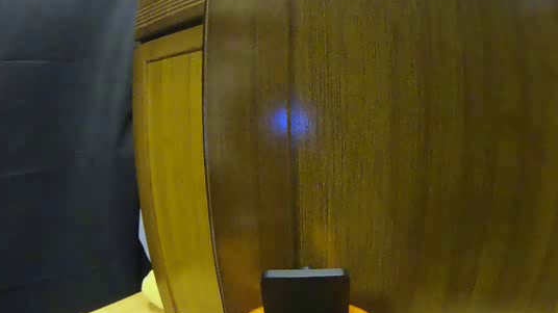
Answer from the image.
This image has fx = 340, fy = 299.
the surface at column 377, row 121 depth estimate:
5.2 in
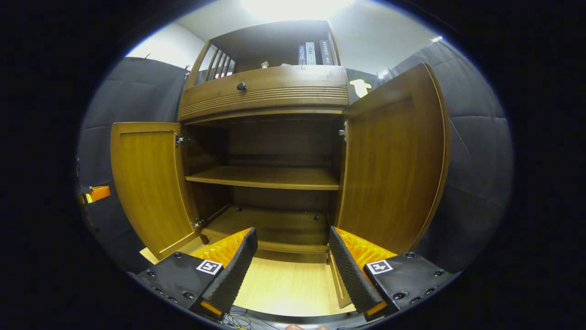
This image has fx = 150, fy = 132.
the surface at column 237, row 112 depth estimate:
15.2 in
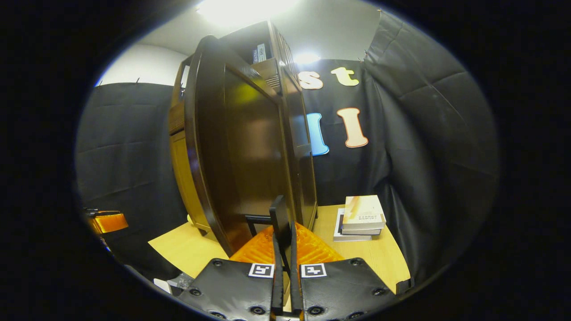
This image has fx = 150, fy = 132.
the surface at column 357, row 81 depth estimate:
33.4 in
